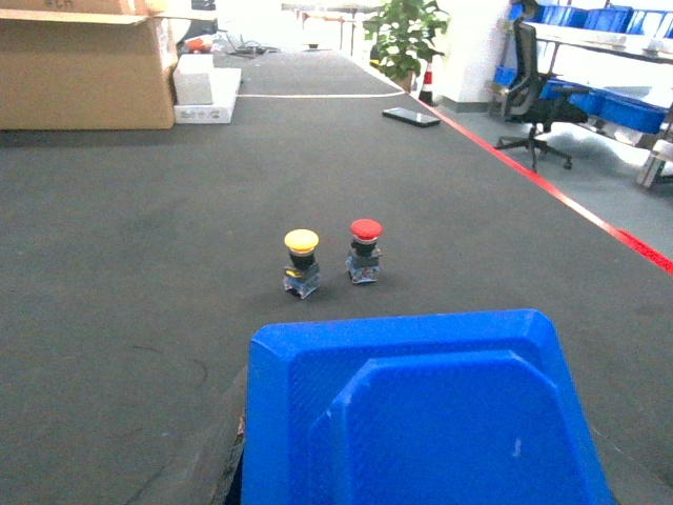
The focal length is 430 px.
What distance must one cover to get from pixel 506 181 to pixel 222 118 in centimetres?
72.7

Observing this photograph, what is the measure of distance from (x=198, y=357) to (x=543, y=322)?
421mm

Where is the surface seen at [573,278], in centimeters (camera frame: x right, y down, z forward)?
(31.7, 2.1, 59.6)

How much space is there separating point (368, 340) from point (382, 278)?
19.80 inches

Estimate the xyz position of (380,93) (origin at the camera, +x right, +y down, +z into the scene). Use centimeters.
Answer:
(11.6, -60.9, 151.8)

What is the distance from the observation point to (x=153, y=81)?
988 millimetres

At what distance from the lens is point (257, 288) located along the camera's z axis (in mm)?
537

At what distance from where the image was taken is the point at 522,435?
0.200 ft

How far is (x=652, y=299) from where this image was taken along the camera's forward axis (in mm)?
561

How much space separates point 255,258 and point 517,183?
1.917 ft

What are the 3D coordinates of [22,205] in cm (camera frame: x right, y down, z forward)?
(-53.8, -9.6, 70.1)

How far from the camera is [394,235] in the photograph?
67.1cm

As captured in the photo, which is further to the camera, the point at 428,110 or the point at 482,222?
the point at 428,110

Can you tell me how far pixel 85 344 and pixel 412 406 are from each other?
1.586 ft

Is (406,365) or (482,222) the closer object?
(406,365)

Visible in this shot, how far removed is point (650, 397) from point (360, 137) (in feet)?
2.764

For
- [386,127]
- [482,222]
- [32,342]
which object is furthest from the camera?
[386,127]

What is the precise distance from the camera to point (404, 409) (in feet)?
0.198

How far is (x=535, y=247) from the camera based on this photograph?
2.180 feet

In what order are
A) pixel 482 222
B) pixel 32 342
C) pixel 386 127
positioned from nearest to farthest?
pixel 32 342 < pixel 482 222 < pixel 386 127

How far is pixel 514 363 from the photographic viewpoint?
0.063m

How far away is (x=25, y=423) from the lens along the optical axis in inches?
14.43

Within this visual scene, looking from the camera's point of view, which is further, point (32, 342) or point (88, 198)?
point (88, 198)
